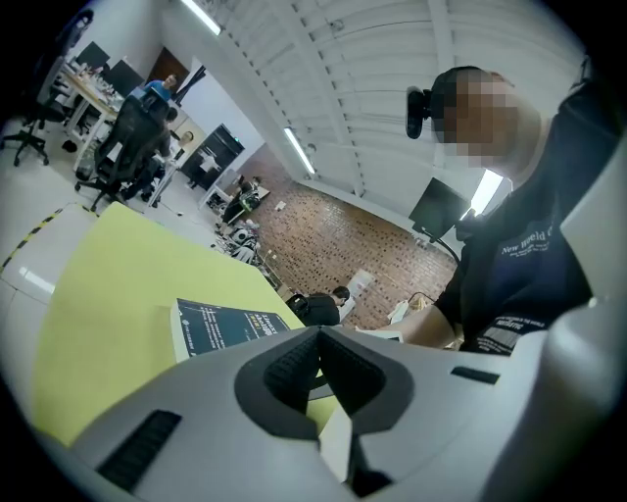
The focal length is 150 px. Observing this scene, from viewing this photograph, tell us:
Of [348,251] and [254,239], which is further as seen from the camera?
[254,239]

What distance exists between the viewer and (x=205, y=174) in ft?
19.295

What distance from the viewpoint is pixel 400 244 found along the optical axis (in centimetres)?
244.6

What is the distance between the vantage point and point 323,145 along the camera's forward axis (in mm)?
2543

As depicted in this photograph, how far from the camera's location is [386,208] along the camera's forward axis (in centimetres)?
289.7

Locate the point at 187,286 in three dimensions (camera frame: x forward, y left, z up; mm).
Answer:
(262, 285, -78)

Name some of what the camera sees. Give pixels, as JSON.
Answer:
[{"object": "book", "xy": [220, 325]}]

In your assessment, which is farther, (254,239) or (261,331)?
(254,239)

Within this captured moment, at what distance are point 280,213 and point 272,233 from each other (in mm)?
662

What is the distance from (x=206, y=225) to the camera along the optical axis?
271.5 cm

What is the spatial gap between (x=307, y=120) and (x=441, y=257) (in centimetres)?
346.9

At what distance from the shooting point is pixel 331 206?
3.405 metres

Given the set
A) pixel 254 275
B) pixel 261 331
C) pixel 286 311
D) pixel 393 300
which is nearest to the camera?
pixel 261 331

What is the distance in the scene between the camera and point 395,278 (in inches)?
89.51

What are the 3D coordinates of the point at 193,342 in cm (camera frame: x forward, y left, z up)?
(14.0, 16.0, -11.8)

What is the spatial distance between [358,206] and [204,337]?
10.868ft

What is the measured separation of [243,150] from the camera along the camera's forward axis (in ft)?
21.136

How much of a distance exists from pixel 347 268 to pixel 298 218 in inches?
72.91
